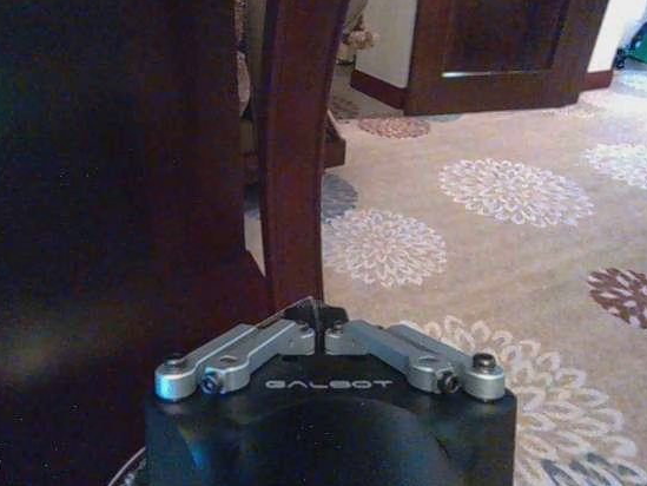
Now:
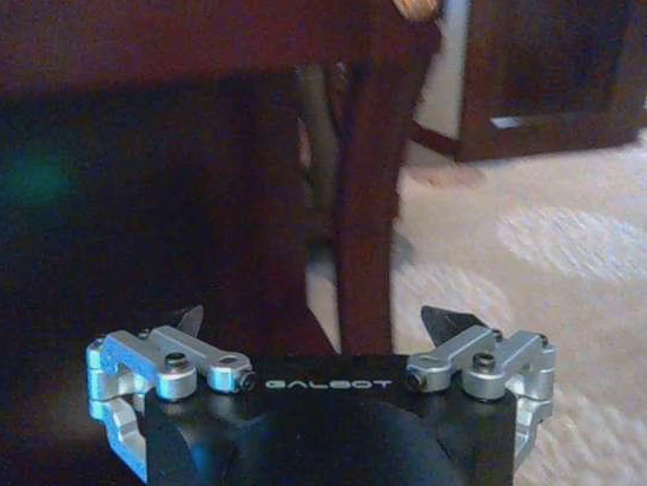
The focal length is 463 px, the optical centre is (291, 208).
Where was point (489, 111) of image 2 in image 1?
[438, 63]
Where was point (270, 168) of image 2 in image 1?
[203, 97]
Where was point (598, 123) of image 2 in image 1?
[540, 80]
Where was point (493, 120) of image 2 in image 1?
[441, 73]
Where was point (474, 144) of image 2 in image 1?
[421, 96]
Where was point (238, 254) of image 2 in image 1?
[169, 189]
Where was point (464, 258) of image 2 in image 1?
[406, 205]
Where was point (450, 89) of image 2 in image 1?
[401, 39]
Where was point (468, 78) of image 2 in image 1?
[419, 27]
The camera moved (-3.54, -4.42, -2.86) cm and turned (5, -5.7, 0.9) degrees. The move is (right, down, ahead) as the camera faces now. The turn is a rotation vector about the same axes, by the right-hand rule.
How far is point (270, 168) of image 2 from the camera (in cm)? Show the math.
In image 1: (203, 97)
Lens distortion: small
Corrected for the turn = (203, 97) rotated by (-5, 5.7, -0.9) degrees = (250, 141)
Shift in y = 141 − 168 = -27 px
Pixels from centre = 141 − 208 = -67 px
Depth = (focal length × move down − pixels from centre × move ahead) ÷ shift = (463 × (-4.42) − (-67) × (-2.86)) ÷ (-27) = (-2046.46 − 191.62) ÷ (-27) = -2238.08 ÷ (-27) = 82.9 cm
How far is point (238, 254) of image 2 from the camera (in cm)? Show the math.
In image 1: (169, 189)
Lens distortion: small
Corrected for the turn = (169, 189) rotated by (-5, 5.7, -0.9) degrees = (217, 231)
Shift in y = 231 − 254 = -23 px
Pixels from centre = 231 − 208 = 23 px
Depth = (focal length × move down − pixels from centre × move ahead) ÷ shift = (463 × (-4.42) − 23 × (-2.86)) ÷ (-23) = (-2046.46 − (-65.78)) ÷ (-23) = -1980.68 ÷ (-23) = 86.1 cm
